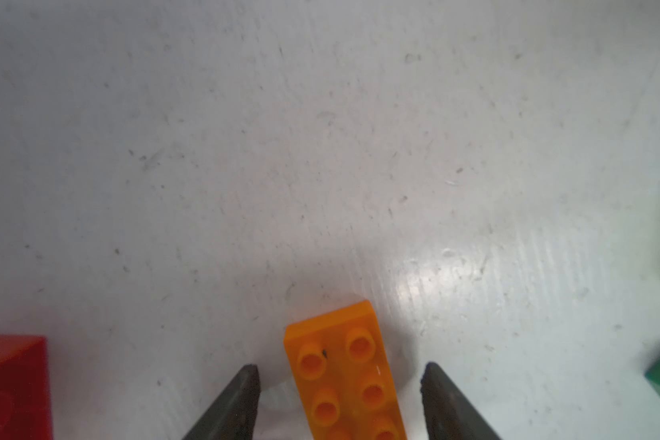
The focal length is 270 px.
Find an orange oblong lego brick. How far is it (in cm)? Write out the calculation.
Pixel: (334, 344)
Endpoints: (299, 393), (389, 369)
Size in pixels = √((389 - 299)² + (393 - 369)²) = 93 px
Physical size ≈ 3.0 cm
Distance from the camera = focal length · physical size / size in pixels = 270 · 3.0 / 93 = 8.7 cm
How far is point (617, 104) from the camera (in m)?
0.09
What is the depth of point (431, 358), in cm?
9.9
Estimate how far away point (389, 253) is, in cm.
9.4
